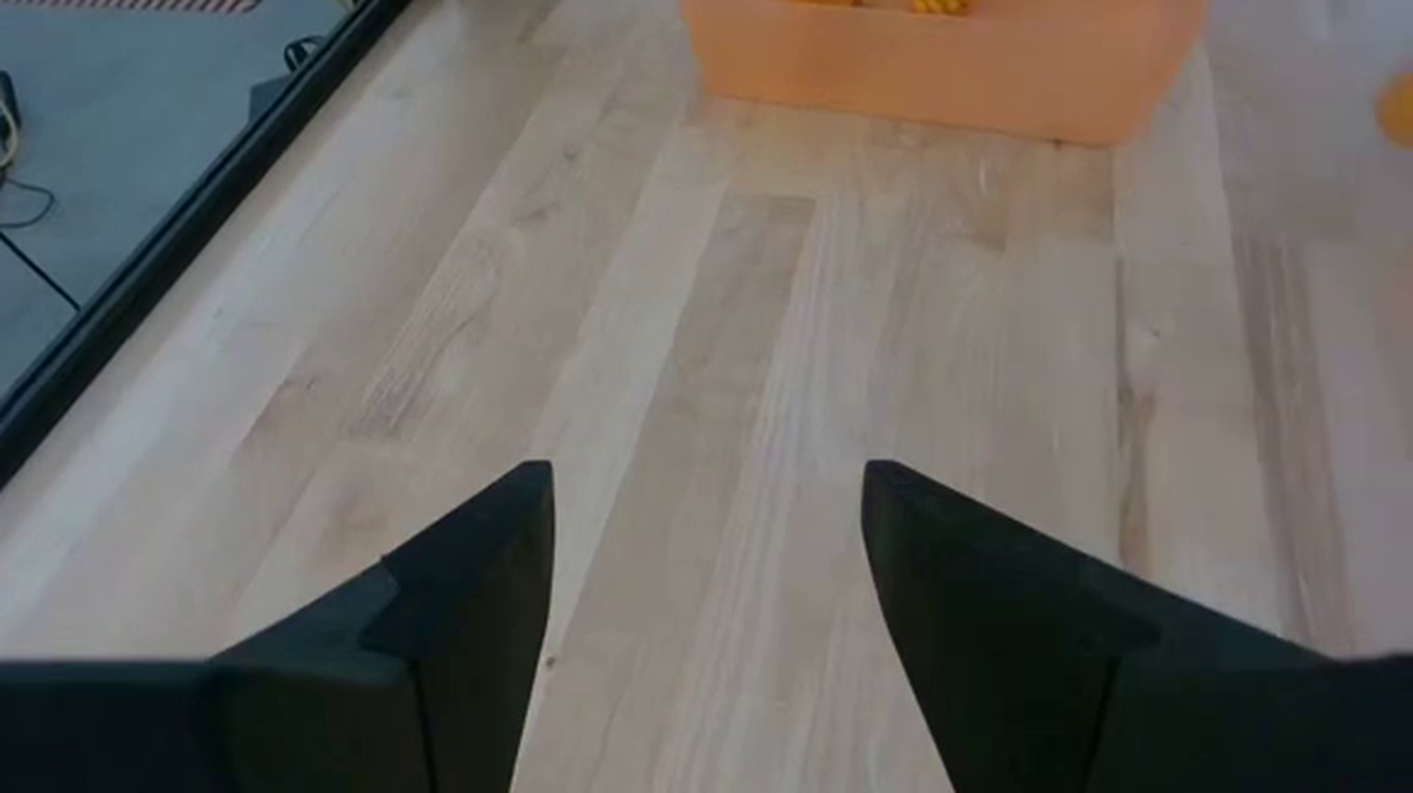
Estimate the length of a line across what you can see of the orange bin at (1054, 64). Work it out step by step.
Physical span ≈ 23.9 cm
Opposite edges: (689, 31), (1197, 31)
Span in pixels = 1197 − 689 = 508 px
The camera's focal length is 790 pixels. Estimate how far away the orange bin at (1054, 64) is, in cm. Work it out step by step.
Depth = focal length × physical span ÷ span in pixels = 790 × 23.9 ÷ 508 = 37.2 cm
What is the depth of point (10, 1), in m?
2.78
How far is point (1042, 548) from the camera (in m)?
0.08
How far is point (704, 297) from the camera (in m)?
0.38
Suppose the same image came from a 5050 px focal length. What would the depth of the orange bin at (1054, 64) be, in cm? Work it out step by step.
Depth = focal length × physical span ÷ span in pixels = 5050 × 23.9 ÷ 508 = 237.6 cm
